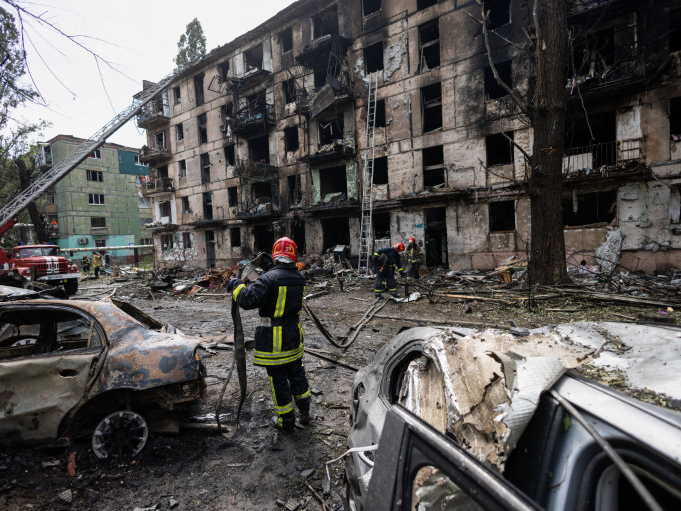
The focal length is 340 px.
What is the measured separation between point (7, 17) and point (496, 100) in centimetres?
1682

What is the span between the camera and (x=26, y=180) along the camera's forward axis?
20.4 metres

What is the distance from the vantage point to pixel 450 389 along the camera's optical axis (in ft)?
5.70

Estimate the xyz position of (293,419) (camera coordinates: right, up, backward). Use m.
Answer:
(-0.50, -1.71, -3.50)

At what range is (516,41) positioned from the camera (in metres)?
15.0

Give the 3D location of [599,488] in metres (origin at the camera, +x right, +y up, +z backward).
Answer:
(0.82, -0.74, -1.09)

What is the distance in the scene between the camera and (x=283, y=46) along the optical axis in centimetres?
2179

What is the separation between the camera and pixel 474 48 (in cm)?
1579

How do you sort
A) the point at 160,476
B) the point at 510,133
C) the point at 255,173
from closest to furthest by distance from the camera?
the point at 160,476 → the point at 510,133 → the point at 255,173

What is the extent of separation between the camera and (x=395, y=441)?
134cm

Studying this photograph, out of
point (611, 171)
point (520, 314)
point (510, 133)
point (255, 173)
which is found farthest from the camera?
point (255, 173)

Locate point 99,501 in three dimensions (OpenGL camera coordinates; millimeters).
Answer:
(-1868, -1901, -2546)

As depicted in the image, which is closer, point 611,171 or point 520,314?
point 520,314

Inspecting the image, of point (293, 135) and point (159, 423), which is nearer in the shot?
point (159, 423)

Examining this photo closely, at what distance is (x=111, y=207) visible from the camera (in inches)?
1442

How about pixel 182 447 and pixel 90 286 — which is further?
pixel 90 286

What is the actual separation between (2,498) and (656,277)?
54.1ft

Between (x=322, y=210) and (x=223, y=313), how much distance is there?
10579mm

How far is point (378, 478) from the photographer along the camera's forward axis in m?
1.42

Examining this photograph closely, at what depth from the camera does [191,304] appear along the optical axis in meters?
12.3

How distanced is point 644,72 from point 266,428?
55.6ft

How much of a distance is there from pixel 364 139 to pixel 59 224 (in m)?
34.2

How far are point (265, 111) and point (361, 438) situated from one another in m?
22.8
